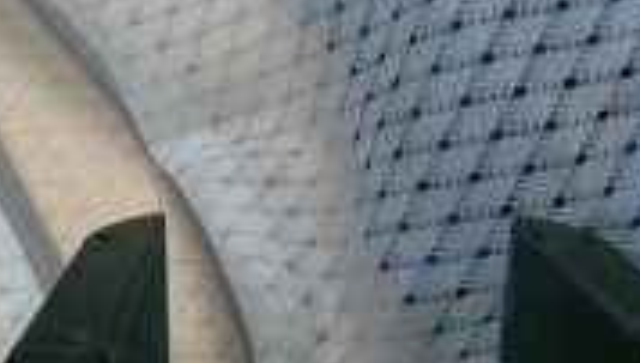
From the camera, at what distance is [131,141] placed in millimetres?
160

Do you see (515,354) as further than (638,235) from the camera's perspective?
No

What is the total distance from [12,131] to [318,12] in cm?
6.9

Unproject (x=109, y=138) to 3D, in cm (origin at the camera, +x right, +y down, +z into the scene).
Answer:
(-4.4, -0.9, 16.0)

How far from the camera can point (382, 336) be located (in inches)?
5.36

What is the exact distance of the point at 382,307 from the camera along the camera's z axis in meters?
0.14

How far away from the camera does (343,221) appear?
0.14m

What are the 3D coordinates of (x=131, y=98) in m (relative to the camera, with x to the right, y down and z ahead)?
(-0.038, -0.016, 0.157)

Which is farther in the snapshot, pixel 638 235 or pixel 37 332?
pixel 638 235

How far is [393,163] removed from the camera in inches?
5.20

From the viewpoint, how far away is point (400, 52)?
0.13 metres

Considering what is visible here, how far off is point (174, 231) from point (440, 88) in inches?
2.34

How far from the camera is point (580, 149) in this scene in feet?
0.40

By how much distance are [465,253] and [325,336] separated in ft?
0.10

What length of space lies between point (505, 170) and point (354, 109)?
30 millimetres

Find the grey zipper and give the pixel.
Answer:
(52, 264)

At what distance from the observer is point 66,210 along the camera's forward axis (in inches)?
6.03

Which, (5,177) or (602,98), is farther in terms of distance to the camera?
(5,177)
